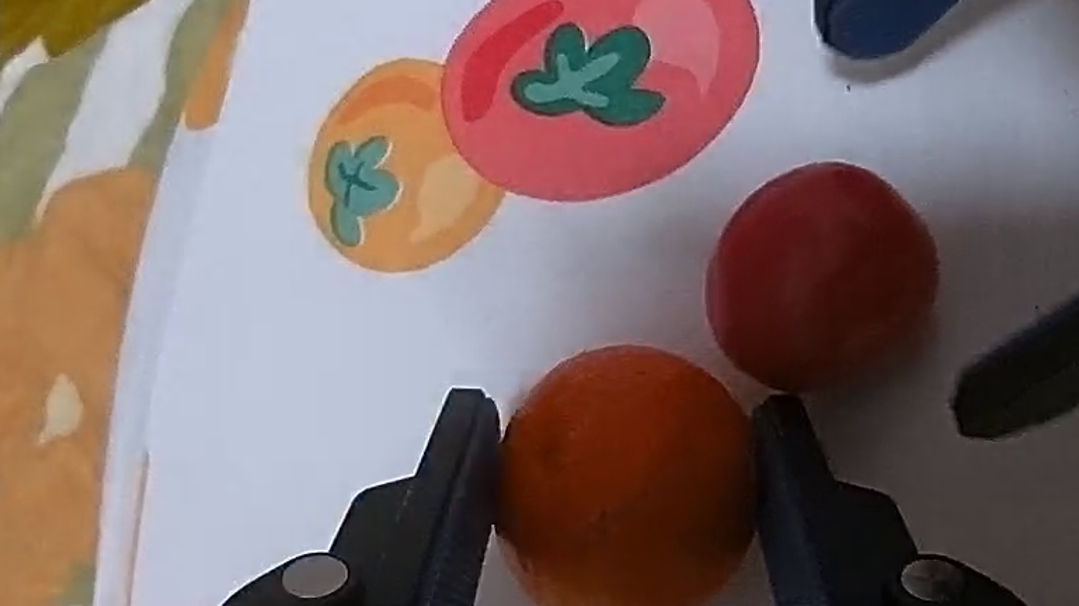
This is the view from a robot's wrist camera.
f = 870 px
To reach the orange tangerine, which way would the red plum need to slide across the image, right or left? left
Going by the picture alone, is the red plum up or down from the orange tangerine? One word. up
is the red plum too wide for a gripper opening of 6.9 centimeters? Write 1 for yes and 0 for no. 0
